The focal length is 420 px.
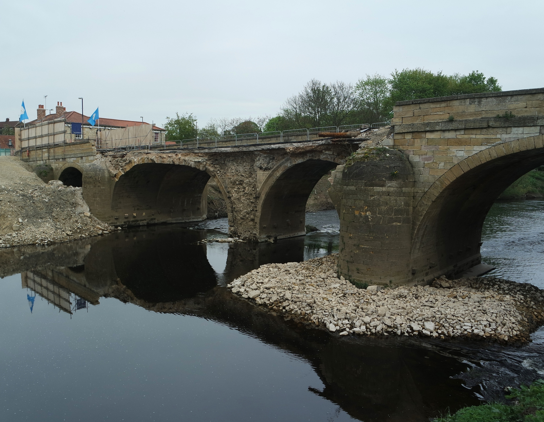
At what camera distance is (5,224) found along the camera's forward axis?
20531mm

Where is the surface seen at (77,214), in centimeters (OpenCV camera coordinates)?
(-1082, 21, 2364)

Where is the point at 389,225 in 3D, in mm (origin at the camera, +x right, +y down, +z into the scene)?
(3197, 398, 11539)

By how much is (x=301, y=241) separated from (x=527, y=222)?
13815 millimetres

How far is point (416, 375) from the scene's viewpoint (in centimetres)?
848

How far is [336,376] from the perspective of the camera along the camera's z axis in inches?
339

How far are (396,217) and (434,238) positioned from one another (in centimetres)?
200

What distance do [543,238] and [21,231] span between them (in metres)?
25.1

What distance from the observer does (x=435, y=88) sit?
1342 inches

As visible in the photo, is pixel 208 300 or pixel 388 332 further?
pixel 208 300

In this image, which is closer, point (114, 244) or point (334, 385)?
point (334, 385)

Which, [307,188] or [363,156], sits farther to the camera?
[307,188]

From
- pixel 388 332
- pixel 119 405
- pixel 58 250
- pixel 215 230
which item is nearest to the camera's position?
pixel 119 405

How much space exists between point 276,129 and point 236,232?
18344 mm

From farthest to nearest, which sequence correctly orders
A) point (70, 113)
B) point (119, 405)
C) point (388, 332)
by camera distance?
1. point (70, 113)
2. point (388, 332)
3. point (119, 405)

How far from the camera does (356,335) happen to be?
10.1 m

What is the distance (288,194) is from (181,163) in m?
5.88

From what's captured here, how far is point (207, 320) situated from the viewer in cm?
1136

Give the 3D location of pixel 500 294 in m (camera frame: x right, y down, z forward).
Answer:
(6.39, 2.34, 11.91)

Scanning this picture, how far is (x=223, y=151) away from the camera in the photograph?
66.4 ft

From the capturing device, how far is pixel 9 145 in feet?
174

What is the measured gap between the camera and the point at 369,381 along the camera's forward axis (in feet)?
27.6

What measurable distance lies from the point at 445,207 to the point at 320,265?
15.1 feet
